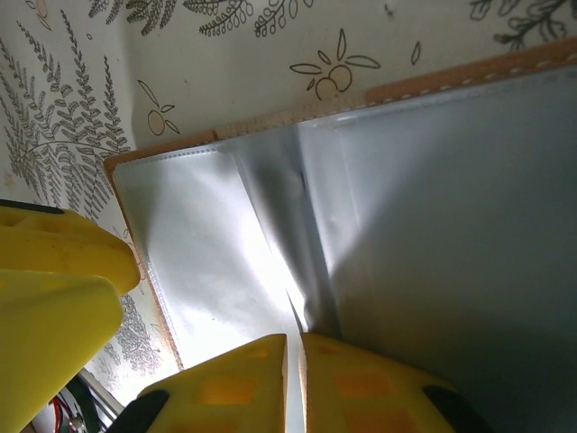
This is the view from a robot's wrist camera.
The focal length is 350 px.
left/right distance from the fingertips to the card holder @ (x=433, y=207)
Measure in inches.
right by 1.0
